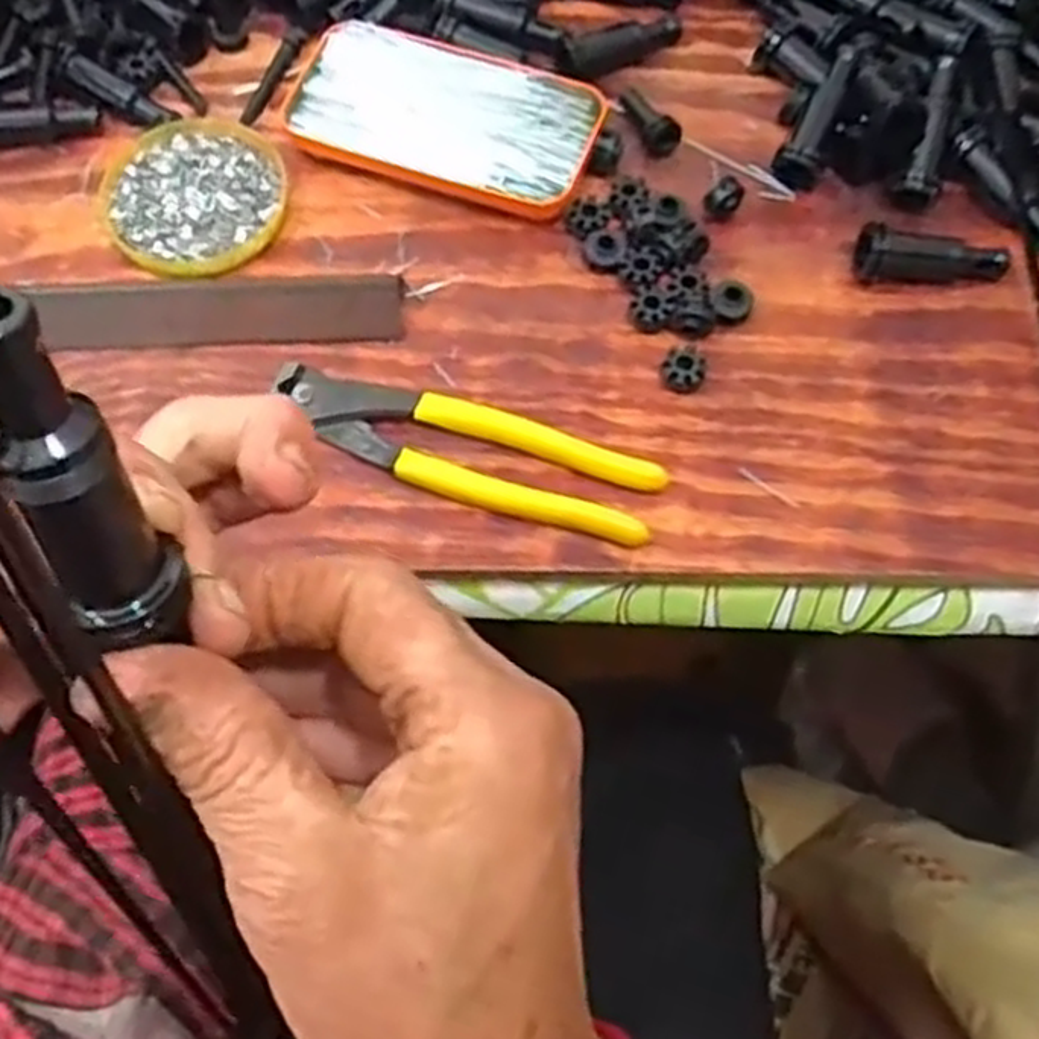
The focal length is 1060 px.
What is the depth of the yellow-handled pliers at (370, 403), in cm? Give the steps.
Edges: (279, 370), (655, 492)
Actual span across the view ≈ 16.5 cm
Apparent span = √((655 − 279)² + (492 − 370)²) = 395 px
Depth = focal length × actual span / apparent span = 1060 × 16.5 / 395 = 44.3 cm
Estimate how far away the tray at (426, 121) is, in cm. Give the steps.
Edges: (301, 75), (587, 158)
Actual span across the view ≈ 14.3 cm
Apparent span = √((587 − 301)² + (158 − 75)²) = 298 px
Depth = focal length × actual span / apparent span = 1060 × 14.3 / 298 = 50.9 cm
